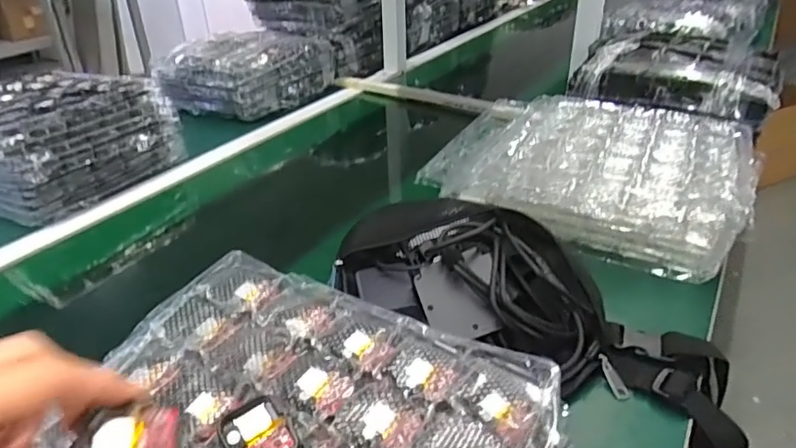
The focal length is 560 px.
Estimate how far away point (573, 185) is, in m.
0.718
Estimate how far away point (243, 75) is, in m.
1.123
